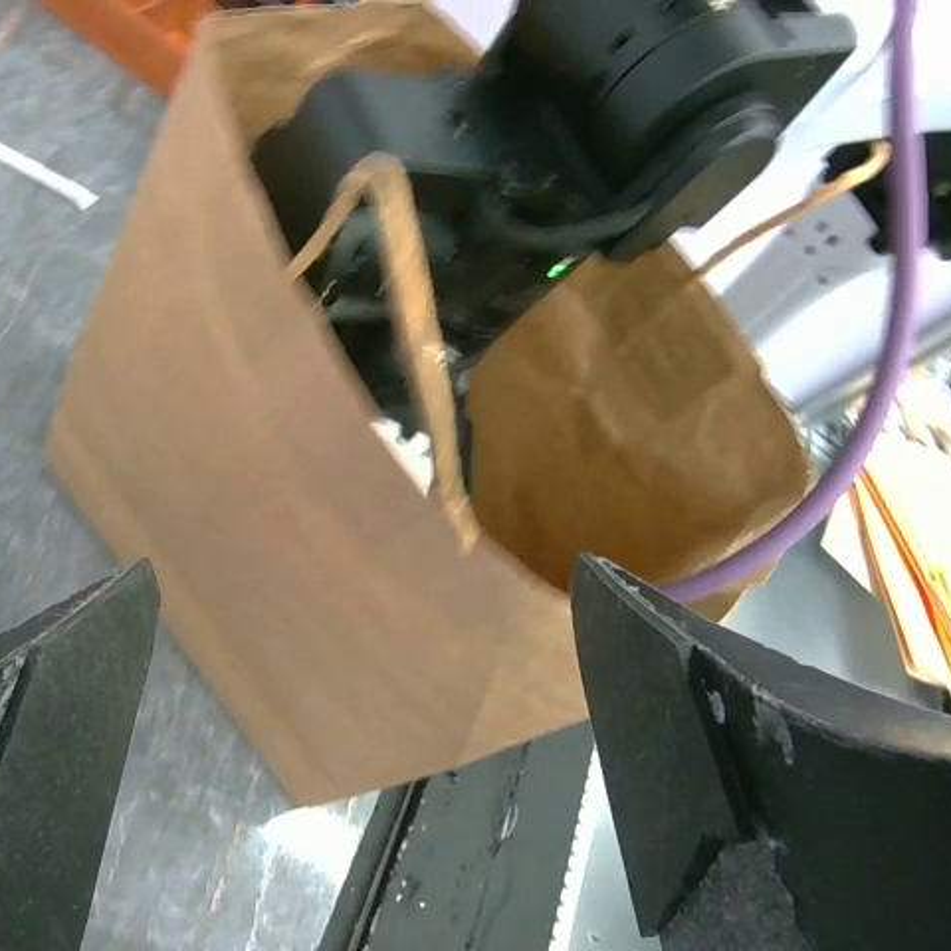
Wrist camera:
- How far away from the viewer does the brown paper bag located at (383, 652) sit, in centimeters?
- 28.3 cm.
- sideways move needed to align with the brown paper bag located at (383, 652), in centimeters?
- 0.7 cm to the right.
